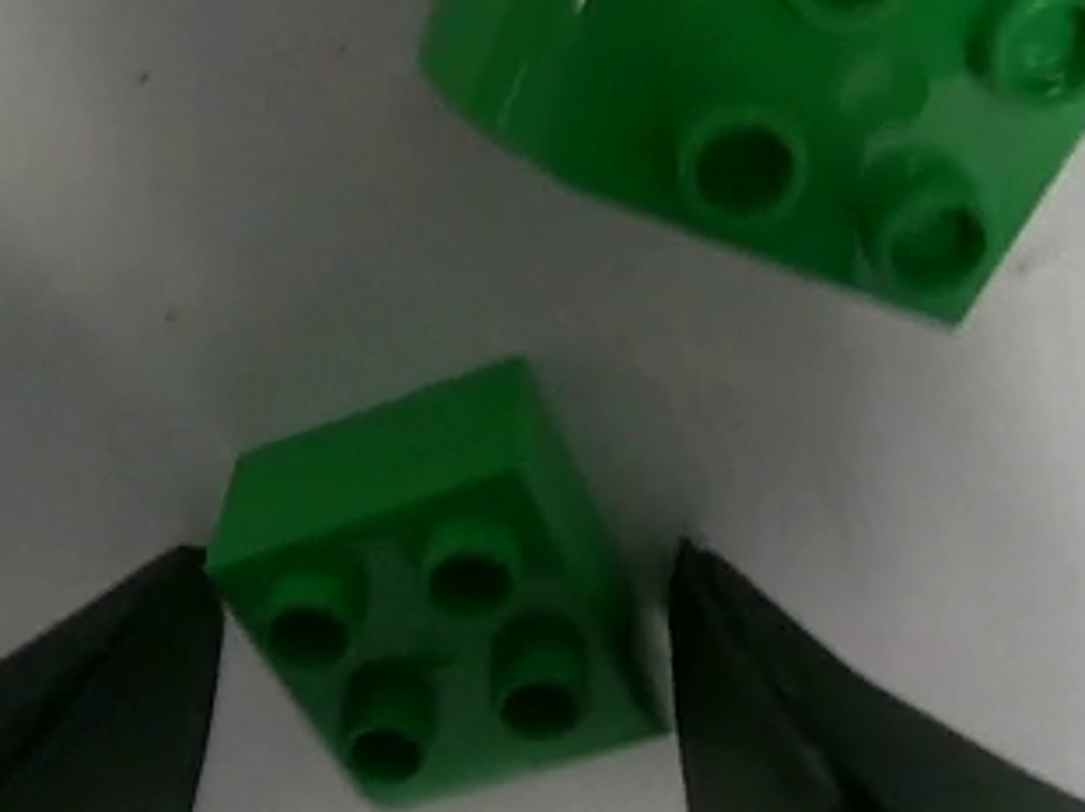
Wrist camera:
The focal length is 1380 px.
### In a Cartesian frame with y pointing up over the image, would subtracting the y of the larger green four-stud brick at x=799, y=5 from the y of the small green four-stud plastic brick at x=439, y=617 give a negative or positive number?
Negative

### Which direction, as seen by the camera, would carry the larger green four-stud brick at x=799, y=5 away from the small green four-stud plastic brick at x=439, y=617 rather than toward it: right or left?
Right

### If a zoomed-in crop is centered on the small green four-stud plastic brick at x=439, y=617 and I want it on the larger green four-stud brick at x=799, y=5 instead, which way do I slide the crop, left or right?
Right

